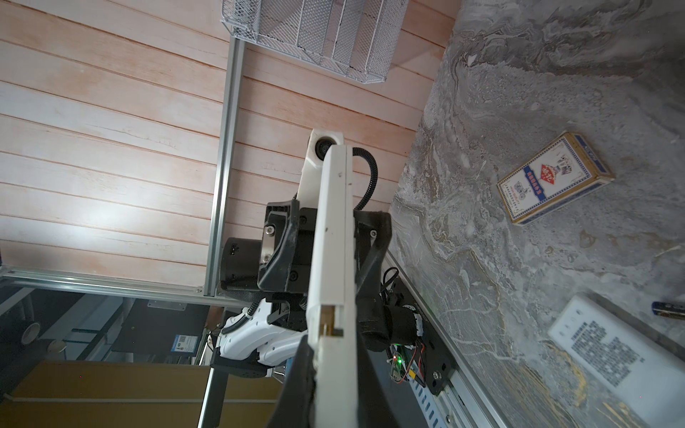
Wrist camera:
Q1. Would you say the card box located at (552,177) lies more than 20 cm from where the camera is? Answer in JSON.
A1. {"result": true}

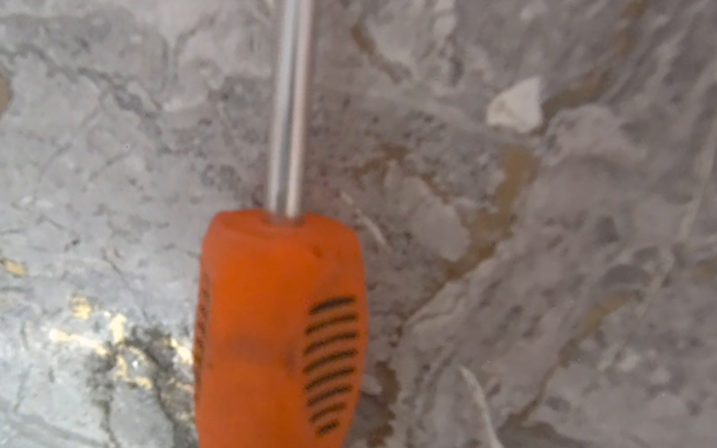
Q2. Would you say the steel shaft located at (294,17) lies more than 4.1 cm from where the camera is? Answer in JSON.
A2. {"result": true}

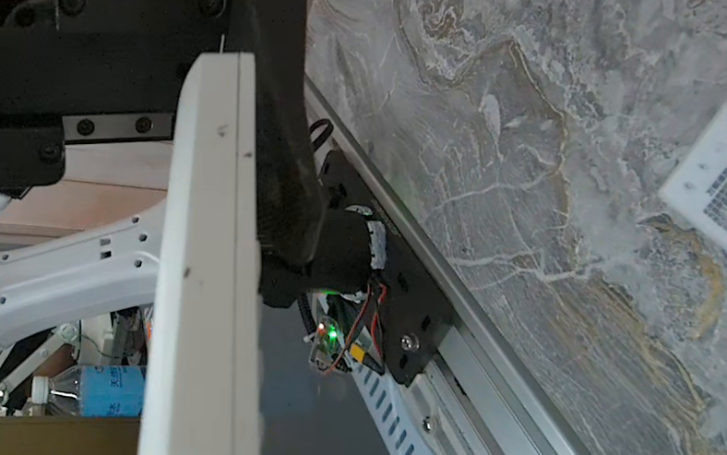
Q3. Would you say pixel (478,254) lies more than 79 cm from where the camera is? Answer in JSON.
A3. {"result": false}

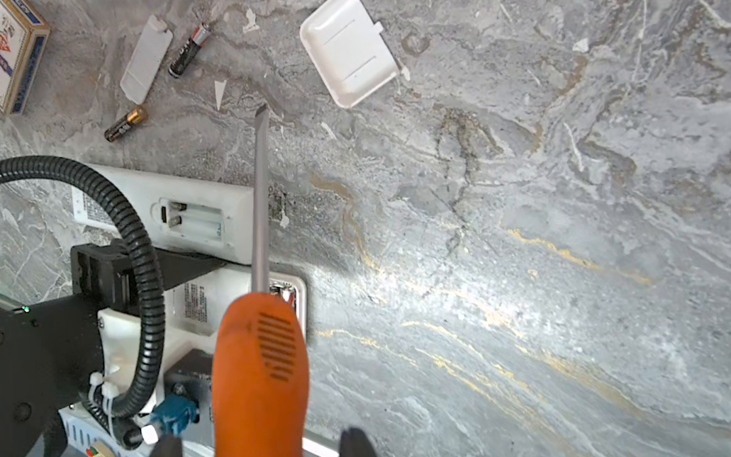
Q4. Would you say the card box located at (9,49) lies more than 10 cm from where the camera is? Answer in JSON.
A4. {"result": true}

